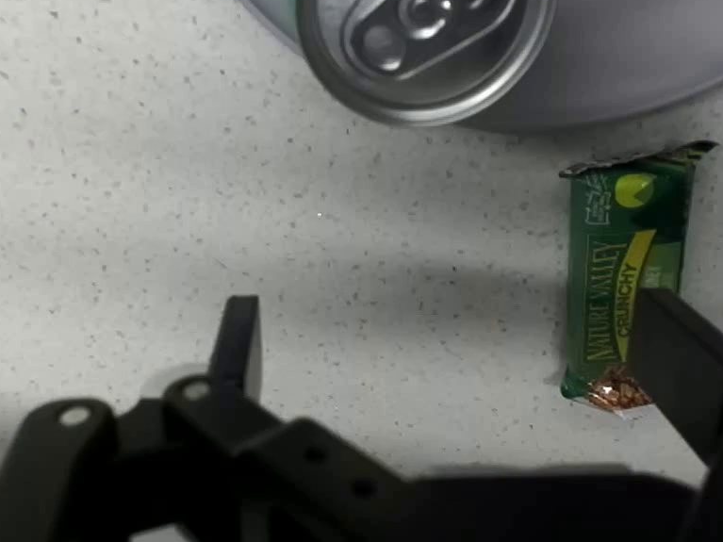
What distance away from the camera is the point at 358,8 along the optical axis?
0.139 meters

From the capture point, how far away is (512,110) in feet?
0.827

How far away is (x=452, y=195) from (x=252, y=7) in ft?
0.366

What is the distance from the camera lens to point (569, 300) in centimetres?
30.5

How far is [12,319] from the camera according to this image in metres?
0.314

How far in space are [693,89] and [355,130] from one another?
0.395ft

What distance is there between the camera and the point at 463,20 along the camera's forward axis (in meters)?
0.141

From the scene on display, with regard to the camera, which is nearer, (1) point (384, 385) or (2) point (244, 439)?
(2) point (244, 439)

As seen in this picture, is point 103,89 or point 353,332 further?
point 353,332

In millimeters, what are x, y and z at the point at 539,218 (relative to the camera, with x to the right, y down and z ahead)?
(74, -22, 293)

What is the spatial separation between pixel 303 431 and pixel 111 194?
0.215m

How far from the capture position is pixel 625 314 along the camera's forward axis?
0.961 feet

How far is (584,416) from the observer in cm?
35.6

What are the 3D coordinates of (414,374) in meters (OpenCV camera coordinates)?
(0.025, 0.050, 0.339)

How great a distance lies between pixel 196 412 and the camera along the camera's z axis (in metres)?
0.106

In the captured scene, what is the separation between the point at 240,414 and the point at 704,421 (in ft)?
0.287

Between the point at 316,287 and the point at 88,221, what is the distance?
0.103m

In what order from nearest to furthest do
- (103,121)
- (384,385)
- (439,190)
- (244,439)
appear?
(244,439) → (103,121) → (439,190) → (384,385)

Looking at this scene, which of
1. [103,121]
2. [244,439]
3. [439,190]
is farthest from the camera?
[439,190]

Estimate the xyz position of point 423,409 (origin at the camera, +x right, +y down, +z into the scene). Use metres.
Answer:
(0.031, 0.069, 0.352)

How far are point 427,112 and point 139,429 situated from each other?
0.089m

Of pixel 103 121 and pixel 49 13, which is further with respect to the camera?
pixel 103 121

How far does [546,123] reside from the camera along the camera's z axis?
25.3cm
